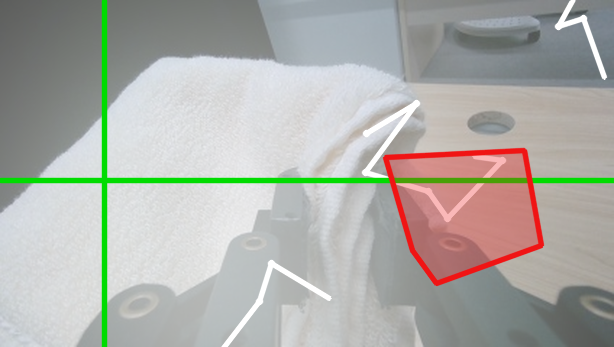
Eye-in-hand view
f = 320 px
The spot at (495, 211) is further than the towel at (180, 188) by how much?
159 mm farther.

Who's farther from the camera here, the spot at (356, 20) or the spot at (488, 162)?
The farther one is the spot at (356, 20).

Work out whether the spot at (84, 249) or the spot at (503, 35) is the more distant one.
The spot at (503, 35) is the more distant one.

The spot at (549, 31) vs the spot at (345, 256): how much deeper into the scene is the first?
I'd say 1482 mm.

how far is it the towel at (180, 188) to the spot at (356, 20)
It comes to 1497 mm.

